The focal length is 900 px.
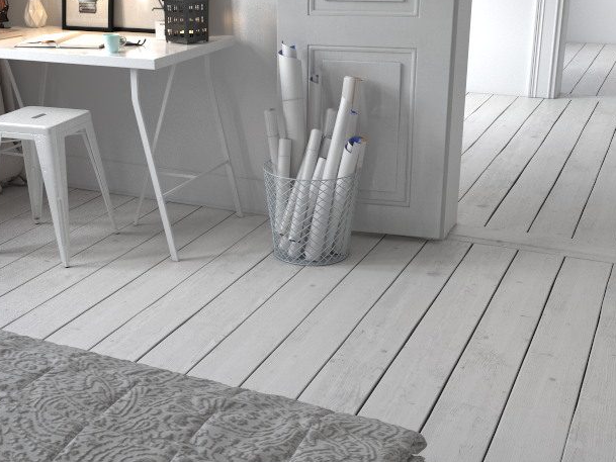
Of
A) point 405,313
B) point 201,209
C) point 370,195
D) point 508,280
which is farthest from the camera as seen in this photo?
point 201,209

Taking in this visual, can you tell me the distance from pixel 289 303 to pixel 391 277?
1.44ft

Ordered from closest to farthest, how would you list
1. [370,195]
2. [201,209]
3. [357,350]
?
[357,350], [370,195], [201,209]

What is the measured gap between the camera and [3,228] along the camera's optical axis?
12.3 ft

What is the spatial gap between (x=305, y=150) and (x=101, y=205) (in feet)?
3.67

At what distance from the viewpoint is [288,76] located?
3.40 m

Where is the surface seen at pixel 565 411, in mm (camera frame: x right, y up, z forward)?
(686, -483, 2450)

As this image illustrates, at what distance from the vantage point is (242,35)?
12.2ft

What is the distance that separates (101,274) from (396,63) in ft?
4.47

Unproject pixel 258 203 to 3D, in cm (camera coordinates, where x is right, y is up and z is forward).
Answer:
(-22, 12, 394)

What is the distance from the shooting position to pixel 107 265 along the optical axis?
3372 mm

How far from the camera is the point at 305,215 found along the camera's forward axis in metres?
3.39

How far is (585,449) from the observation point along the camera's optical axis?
228cm

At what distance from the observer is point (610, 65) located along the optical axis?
7579 millimetres

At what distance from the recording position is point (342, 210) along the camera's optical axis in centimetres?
333

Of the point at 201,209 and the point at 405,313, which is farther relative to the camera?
the point at 201,209

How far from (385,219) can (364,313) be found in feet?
2.37

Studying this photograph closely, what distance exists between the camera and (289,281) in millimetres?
3248

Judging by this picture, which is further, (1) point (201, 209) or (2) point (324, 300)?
(1) point (201, 209)

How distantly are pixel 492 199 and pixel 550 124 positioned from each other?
1.61 m

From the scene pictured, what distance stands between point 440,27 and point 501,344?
122 centimetres

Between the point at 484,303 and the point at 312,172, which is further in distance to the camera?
the point at 312,172

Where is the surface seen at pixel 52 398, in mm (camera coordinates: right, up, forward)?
(-374, -245, 1291)
